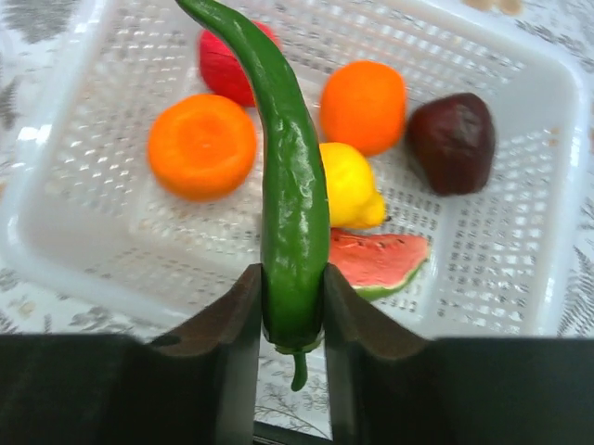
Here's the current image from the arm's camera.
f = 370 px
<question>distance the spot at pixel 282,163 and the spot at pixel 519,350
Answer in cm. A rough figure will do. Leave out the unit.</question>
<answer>11</answer>
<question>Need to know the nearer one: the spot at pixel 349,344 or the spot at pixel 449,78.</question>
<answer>spot at pixel 349,344</answer>
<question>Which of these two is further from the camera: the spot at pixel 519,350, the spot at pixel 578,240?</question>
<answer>spot at pixel 578,240</answer>
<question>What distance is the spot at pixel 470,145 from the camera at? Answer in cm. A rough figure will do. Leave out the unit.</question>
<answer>28</answer>
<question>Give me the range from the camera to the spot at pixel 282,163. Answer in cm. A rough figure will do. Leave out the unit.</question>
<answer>13</answer>
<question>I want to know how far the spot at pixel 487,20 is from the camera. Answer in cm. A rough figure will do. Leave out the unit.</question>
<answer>26</answer>
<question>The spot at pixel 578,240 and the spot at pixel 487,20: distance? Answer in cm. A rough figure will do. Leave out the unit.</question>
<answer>25</answer>
